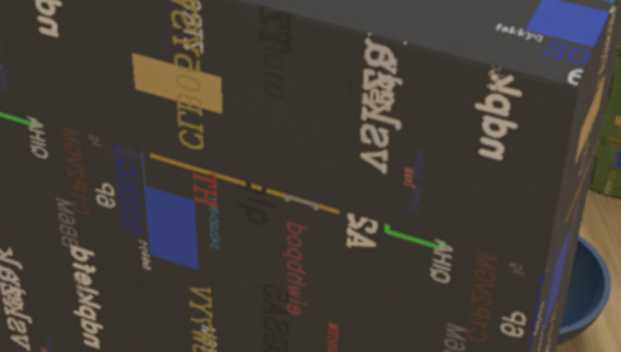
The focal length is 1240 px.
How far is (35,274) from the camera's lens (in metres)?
0.394

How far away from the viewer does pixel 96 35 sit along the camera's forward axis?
31.9 cm

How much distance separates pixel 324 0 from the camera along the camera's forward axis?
0.294 m

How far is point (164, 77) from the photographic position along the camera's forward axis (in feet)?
1.044

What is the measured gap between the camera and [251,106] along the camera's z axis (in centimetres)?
31.2
